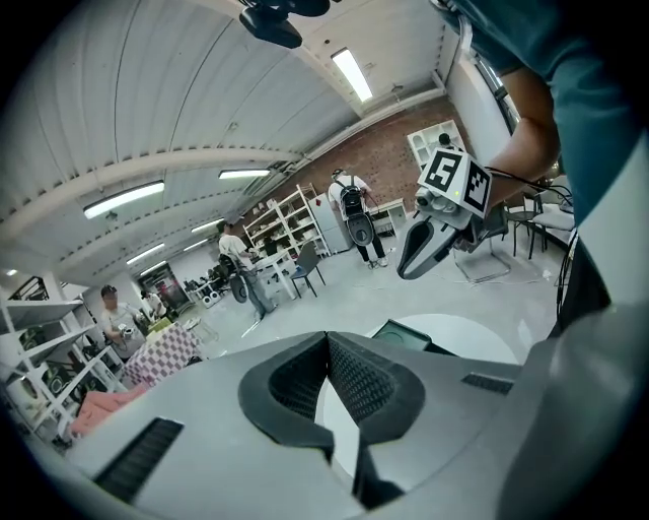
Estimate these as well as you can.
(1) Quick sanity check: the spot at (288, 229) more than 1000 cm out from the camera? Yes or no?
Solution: no
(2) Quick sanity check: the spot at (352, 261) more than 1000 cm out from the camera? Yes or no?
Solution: no
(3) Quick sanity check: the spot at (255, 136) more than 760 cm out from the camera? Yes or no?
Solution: no
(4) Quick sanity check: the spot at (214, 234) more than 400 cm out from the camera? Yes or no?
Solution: yes
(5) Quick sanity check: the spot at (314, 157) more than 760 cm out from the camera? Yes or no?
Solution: no
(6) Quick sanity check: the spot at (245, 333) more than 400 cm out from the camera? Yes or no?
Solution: no
